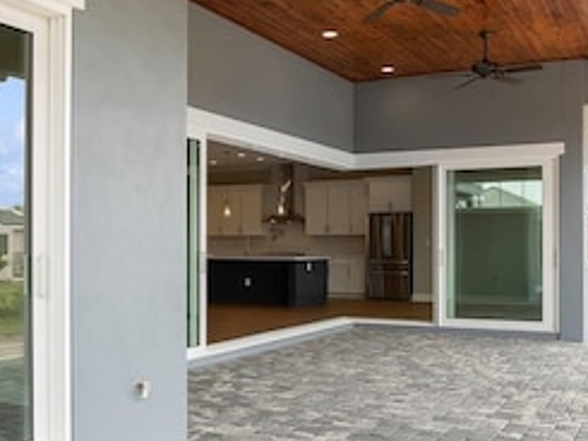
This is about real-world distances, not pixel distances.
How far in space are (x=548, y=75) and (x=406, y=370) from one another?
453 cm

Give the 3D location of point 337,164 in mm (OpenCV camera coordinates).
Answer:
(547, -726, 9863)

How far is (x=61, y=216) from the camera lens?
339cm

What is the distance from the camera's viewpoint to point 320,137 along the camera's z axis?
9445 millimetres

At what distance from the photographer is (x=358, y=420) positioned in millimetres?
4837

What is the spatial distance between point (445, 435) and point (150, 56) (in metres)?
2.78

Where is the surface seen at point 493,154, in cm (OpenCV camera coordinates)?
(248, -82, 959)

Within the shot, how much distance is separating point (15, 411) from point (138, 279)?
917 mm

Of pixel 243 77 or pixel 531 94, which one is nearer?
pixel 243 77

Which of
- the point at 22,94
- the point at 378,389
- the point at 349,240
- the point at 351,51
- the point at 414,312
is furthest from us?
the point at 349,240

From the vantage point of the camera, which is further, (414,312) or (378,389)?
(414,312)

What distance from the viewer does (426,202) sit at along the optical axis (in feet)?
45.2

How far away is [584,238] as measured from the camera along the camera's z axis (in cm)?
901

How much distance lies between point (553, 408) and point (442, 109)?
5357 mm

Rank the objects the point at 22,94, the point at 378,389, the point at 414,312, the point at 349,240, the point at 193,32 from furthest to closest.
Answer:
the point at 349,240 → the point at 414,312 → the point at 193,32 → the point at 378,389 → the point at 22,94

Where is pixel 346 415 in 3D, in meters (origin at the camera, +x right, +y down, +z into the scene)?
(0.34, 1.31, 4.97)

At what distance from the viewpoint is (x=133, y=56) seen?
3887 mm

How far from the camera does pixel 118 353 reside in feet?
12.2

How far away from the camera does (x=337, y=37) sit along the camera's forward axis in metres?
8.10

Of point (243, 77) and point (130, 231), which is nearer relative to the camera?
point (130, 231)

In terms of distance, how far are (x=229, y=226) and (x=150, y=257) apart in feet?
36.1

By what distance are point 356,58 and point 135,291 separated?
590 cm

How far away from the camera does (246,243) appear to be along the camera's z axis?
1495 cm
